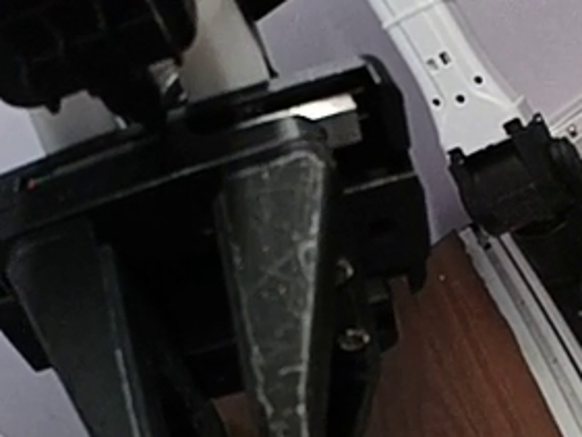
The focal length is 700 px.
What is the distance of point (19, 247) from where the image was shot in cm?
12.6

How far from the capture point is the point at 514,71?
689 millimetres

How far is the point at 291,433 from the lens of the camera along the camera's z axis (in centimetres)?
10.1

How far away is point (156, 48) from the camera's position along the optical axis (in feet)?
0.35

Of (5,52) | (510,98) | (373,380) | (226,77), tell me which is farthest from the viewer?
(510,98)

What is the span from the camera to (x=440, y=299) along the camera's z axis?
0.64 m

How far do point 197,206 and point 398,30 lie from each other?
0.37 m

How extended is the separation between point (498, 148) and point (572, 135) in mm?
265

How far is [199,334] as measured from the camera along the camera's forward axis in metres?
0.15

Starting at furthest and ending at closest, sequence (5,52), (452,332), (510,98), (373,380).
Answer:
(452,332) > (510,98) > (373,380) > (5,52)

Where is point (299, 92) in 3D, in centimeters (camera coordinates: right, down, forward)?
(0.2, -2.6, 14.4)

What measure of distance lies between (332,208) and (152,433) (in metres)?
0.05

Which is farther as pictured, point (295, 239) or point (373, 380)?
point (373, 380)

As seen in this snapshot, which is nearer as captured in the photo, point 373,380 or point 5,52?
point 5,52

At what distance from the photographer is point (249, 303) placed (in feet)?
0.37

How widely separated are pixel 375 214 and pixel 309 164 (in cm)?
3.5

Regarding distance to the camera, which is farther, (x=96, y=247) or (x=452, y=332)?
(x=452, y=332)

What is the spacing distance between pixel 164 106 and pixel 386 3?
0.35 m

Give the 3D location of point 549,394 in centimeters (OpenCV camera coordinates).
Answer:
(19.2, 12.4, 47.7)

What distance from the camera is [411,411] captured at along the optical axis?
56.3cm

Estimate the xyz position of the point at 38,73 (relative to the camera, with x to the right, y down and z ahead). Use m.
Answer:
(-0.039, -0.024, 0.104)

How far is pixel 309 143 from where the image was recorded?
0.13 m
